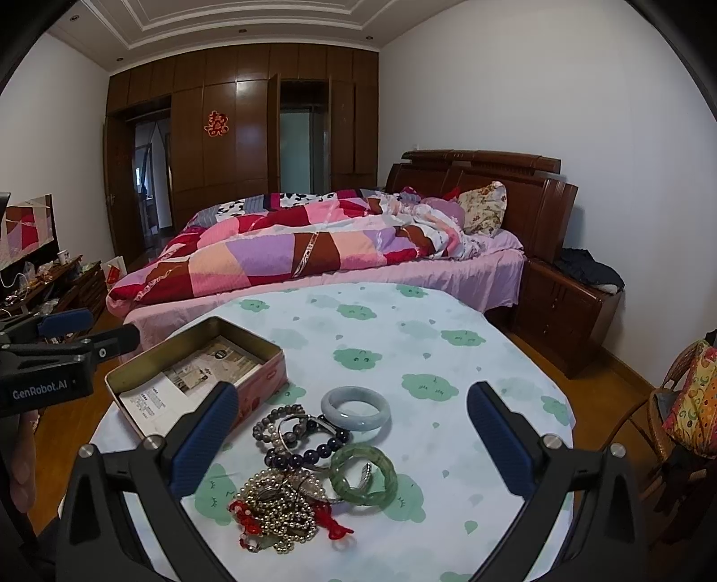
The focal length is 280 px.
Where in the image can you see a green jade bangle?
(363, 475)

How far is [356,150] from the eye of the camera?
10.142ft

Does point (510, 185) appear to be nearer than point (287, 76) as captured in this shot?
Yes

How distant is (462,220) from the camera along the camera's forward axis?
4.743ft

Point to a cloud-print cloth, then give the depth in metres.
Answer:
[448,349], 0.371 metres

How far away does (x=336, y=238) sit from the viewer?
1.08m

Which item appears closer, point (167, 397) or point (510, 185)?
point (167, 397)

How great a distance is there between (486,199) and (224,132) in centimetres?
282.8

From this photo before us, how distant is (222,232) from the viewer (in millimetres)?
1079

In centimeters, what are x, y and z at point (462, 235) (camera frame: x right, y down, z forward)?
(54.8, -34.4, 123.3)

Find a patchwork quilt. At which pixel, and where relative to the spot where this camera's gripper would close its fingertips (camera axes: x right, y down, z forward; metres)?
(287, 255), offset (-0.224, -0.214, 0.826)

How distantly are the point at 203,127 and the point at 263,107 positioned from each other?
29.15 inches

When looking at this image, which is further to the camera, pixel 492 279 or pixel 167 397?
pixel 492 279

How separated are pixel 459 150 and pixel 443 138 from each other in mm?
352

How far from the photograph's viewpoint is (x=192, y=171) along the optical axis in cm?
250.9

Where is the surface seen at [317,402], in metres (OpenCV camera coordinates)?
(-0.037, 0.110, 0.299)

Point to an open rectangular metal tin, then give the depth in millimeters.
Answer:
[197, 376], 314 millimeters

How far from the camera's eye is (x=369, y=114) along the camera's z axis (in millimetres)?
2930

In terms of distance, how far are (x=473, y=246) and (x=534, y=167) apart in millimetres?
741

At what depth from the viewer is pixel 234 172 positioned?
2.72 meters

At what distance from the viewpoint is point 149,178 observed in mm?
3272

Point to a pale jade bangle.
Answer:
(355, 408)
